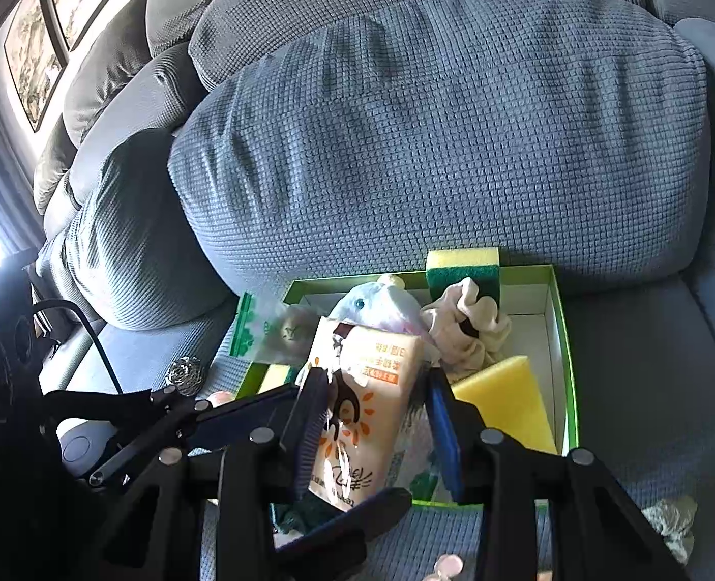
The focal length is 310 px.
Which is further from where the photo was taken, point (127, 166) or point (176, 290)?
point (176, 290)

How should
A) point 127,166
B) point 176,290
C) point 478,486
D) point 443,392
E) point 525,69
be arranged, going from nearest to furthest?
point 478,486 → point 443,392 → point 525,69 → point 127,166 → point 176,290

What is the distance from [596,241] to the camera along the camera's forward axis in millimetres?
215

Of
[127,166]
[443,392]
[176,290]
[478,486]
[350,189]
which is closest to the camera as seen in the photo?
[478,486]

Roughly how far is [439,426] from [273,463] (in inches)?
1.96

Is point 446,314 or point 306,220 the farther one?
point 306,220

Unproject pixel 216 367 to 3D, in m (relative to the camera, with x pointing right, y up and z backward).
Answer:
(-0.201, -0.106, -0.404)

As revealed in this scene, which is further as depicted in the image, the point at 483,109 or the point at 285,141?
the point at 285,141

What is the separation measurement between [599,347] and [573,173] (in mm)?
166

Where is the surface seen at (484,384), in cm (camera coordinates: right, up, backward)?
(8.0, -5.9, -17.9)

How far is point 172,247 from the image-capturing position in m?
0.42

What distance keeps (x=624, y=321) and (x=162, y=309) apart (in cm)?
65.8

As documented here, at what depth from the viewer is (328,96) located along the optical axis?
0.807ft

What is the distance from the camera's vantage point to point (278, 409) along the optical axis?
9.3cm

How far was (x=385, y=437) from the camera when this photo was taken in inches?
3.95

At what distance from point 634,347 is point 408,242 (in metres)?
0.25

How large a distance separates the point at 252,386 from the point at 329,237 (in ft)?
0.52

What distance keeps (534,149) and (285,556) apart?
0.911 ft

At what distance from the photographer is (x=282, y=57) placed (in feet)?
0.88

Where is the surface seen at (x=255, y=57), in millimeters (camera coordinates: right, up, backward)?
(-157, 344, -352)

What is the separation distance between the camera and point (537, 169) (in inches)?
8.05

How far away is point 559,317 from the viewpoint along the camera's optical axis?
0.21m

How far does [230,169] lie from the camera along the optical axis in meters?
0.30
